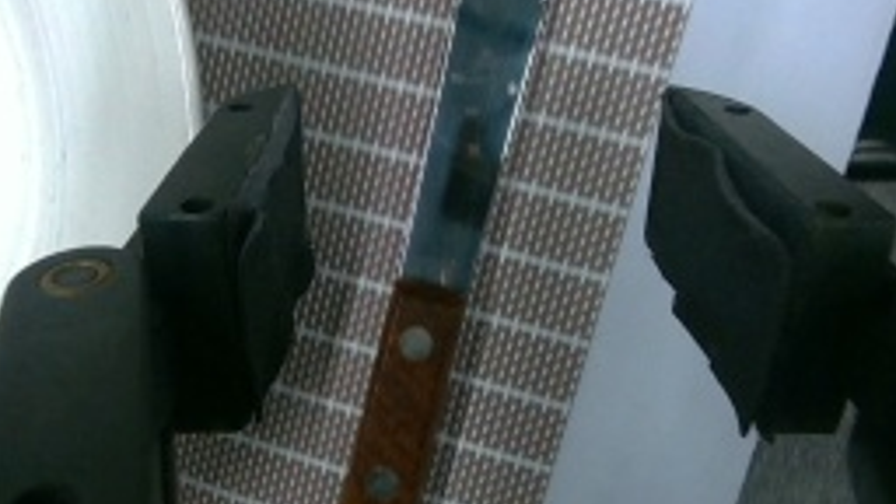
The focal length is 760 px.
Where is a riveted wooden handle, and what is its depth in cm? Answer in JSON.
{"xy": [393, 446], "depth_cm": 14.0}
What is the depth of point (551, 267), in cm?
13.9
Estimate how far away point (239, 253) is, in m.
0.078
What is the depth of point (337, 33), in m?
0.141
